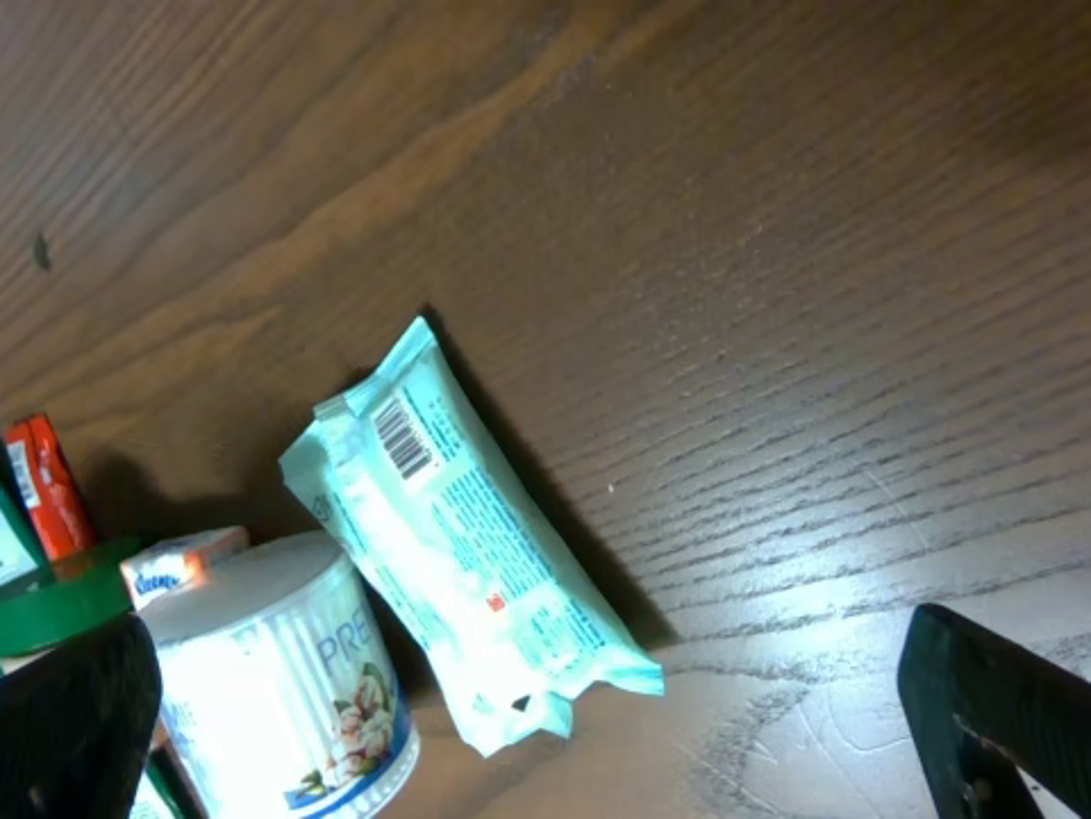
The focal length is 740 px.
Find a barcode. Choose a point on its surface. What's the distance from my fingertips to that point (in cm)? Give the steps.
Where the fingertips would meet: pixel (514, 678), depth ~ 9.5 cm
Barcode: pixel (410, 453), depth ~ 23.1 cm
Forward = object depth - fingertip depth = 23.1 - 9.5 = 13.6 cm
Right of the fingertips ~ -3.3 cm
Down from the fingertips ~ -2.0 cm
Total distance = sqrt(forward**2 + right**2 + down**2) = sqrt(13.6**2 + (-3.3)**2 + (-2.0)**2) = 14.1 cm
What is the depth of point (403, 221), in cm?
23.1
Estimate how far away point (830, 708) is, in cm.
21.2
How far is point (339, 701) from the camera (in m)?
0.236
